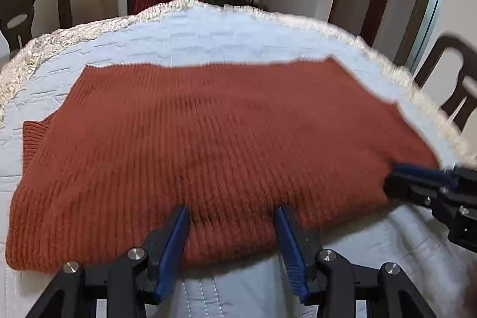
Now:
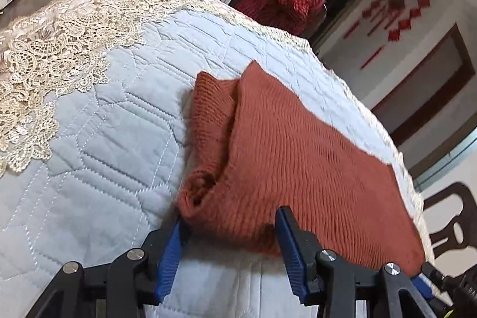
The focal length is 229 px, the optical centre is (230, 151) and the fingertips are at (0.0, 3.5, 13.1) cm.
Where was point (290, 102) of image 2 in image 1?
[131, 79]
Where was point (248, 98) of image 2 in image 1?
[62, 116]
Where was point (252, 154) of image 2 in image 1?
[48, 177]
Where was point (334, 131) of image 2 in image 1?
[216, 67]
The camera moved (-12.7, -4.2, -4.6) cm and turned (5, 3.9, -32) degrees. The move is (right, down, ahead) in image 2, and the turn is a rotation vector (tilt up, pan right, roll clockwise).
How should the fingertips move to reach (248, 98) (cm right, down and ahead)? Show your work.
In image 1: (62, 116)
Lens distortion: too large to triangulate
Depth by eye ~ 18.6 cm
Right of the camera = (x - centre x) * depth / focal length = (248 - 230) * 18.6 / 229 = 1.5 cm
Down from the camera = (y - centre y) * depth / focal length = (98 - 151) * 18.6 / 229 = -4.3 cm
Offset = (right, down, depth) - fingertips = (1.5, -4.3, 18.6) - (0.0, 3.5, 13.1) = (1.5, -7.8, 5.5) cm
Would closing now pinch that exact spot? no
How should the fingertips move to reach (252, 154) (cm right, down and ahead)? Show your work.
In image 1: (48, 177)
Lens distortion: too large to triangulate
Depth by eye ~ 14.5 cm
Right of the camera = (x - centre x) * depth / focal length = (252 - 230) * 14.5 / 229 = 1.4 cm
Down from the camera = (y - centre y) * depth / focal length = (154 - 151) * 14.5 / 229 = 0.2 cm
Offset = (right, down, depth) - fingertips = (1.4, 0.2, 14.5) - (0.0, 3.5, 13.1) = (1.4, -3.3, 1.4) cm
Would closing now pinch that exact spot? no
